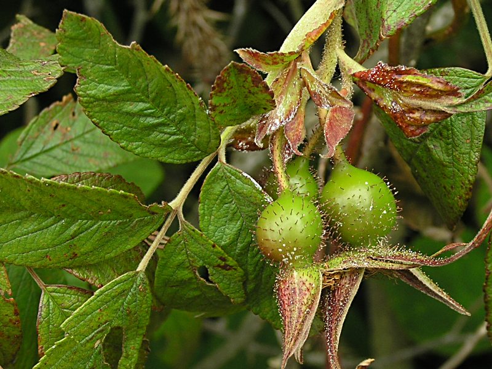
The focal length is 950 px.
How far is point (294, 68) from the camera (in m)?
0.190
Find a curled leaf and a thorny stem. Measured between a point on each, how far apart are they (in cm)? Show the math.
Curled leaf: at (409, 96), depth ~ 18.3 cm
Thorny stem: at (183, 197), depth ~ 19.4 cm
Offset in the image plane ~ 4.9 cm
Depth offset = 19.4 - 18.3 = 1.1 cm
Straight-line distance = sqrt(offset in the image plane**2 + depth offset**2) = sqrt(4.9**2 + 1.1**2) = 5.0 cm
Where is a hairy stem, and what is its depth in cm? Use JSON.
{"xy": [279, 158], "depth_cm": 19.0}
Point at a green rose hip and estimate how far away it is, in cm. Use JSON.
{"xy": [358, 205], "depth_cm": 18.7}
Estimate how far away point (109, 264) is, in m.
0.196
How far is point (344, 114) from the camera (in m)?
0.185
